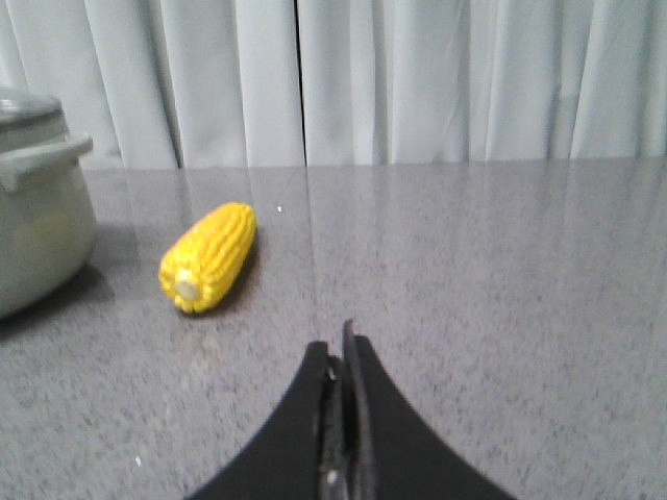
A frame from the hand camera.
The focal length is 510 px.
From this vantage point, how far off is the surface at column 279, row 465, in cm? 6.9 cm
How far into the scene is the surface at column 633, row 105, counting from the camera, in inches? 28.2 in
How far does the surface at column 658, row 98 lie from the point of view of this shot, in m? 0.712 m
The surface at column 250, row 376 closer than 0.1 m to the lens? No
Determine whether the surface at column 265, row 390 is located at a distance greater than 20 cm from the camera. Yes
